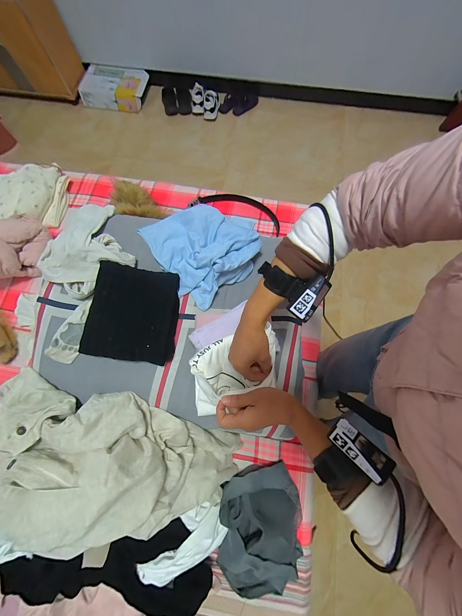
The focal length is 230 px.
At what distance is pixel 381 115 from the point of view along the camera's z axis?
158.9 centimetres

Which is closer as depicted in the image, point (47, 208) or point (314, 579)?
point (47, 208)

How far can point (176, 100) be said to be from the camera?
1.52 metres

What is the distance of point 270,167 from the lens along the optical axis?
146.8 cm

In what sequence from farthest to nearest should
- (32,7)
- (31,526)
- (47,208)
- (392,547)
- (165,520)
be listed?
(32,7) > (47,208) > (165,520) > (31,526) > (392,547)

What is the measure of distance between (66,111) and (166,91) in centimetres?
64.9

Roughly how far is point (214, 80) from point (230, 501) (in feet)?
6.95

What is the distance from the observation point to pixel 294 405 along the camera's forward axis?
1.111 ft

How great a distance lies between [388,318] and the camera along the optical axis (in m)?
1.27

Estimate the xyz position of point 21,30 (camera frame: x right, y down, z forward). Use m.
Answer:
(-1.059, -1.402, 1.153)

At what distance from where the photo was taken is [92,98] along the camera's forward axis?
147.5 cm

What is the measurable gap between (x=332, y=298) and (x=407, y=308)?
38.4 cm

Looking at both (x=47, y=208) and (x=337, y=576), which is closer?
(x=47, y=208)

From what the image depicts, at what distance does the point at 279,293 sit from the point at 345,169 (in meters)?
1.61

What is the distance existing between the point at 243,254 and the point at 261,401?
305mm

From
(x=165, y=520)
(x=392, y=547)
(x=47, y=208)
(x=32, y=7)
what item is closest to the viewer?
(x=392, y=547)

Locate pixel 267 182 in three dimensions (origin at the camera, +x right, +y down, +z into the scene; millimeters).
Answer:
(229, -791, 1436)

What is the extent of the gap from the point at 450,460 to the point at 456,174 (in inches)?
8.71

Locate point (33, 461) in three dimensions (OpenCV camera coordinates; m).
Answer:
(-0.353, 0.274, 0.409)

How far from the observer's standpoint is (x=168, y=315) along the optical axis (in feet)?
1.56

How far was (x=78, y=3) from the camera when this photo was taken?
3.789 feet

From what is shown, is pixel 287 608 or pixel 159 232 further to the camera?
pixel 287 608

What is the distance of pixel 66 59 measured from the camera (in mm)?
1376
